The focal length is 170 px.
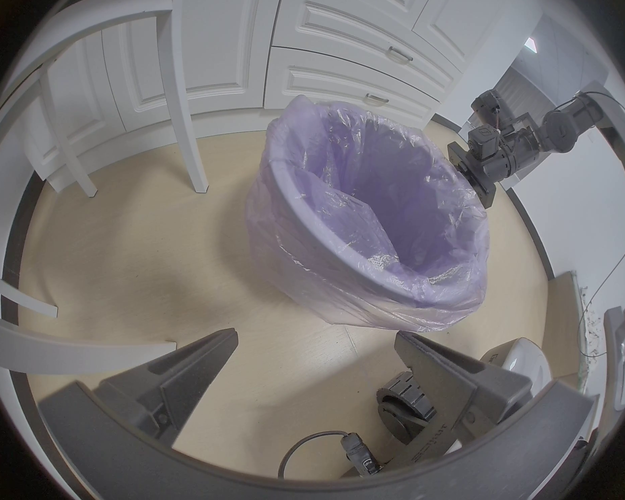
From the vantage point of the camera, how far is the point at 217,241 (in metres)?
0.313

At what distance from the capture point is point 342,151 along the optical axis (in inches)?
7.34

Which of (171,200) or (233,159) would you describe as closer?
(171,200)

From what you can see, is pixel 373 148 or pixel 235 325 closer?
pixel 373 148

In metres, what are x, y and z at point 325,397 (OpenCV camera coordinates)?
(0.022, 0.251, 0.243)

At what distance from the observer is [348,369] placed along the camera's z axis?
0.890 feet

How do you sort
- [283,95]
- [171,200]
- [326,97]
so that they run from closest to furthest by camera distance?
1. [171,200]
2. [283,95]
3. [326,97]

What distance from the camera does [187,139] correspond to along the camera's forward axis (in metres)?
0.225

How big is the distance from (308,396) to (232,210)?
0.381 metres

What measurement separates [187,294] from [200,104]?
46.8cm

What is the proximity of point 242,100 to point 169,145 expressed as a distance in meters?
0.257

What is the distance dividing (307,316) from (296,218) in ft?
0.815

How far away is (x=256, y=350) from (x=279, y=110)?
2.032ft

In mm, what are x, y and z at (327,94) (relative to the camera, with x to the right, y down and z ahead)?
(46, -488, 430)

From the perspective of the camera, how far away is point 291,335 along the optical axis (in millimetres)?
278

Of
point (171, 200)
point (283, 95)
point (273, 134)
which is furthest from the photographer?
point (283, 95)

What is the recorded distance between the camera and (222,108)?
0.362 metres

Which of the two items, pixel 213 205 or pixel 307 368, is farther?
pixel 213 205

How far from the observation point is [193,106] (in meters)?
0.318

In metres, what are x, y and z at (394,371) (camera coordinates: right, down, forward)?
(0.163, 0.245, 0.285)

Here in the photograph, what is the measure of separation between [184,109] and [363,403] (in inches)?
22.69

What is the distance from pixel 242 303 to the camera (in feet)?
0.921

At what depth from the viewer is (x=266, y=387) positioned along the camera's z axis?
0.233 meters
